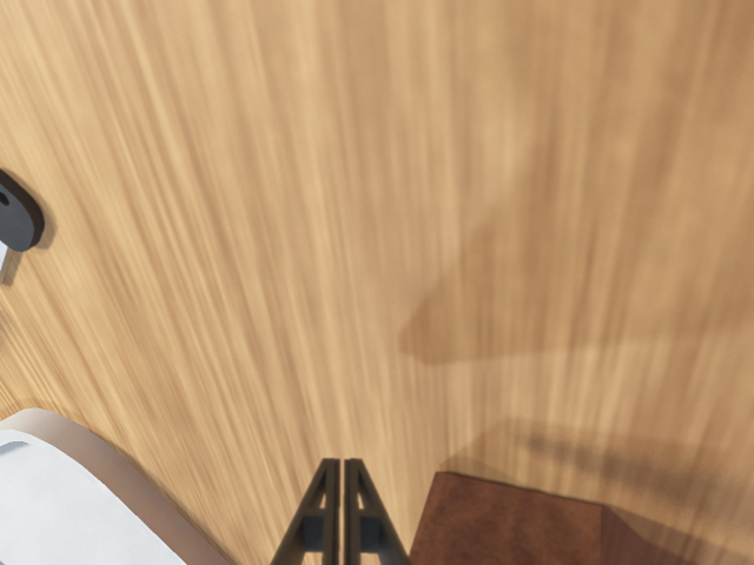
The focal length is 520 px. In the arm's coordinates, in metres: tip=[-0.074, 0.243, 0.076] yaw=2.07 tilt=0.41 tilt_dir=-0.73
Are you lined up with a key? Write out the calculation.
Key: pixel (2, 220)
Where the gripper would land: (380, 389)
Error right in the picture ≈ -0.105 m
Error up in the picture ≈ 0.022 m
Picture right, in the arm's axes = (cos(yaw), sin(yaw)) = (cos(2.07), sin(2.07)) = (-0.479, 0.878)
Picture up, in the arm's axes = (-sin(yaw), cos(yaw)) = (-0.878, -0.479)
Move = error right · picture right + error up · picture up = -0.105 · (-0.479, 0.878) + 0.022 · (-0.878, -0.479) = (0.031, -0.103) m
Target = tip + move = (-0.074, 0.243) + (0.031, -0.103) = (-0.043, 0.140) m
Distance to move = √(0.031² + (-0.103)²) = 0.108 m
Lined up (within 0.02 m)? 0.108 ≥ 0.02, so no
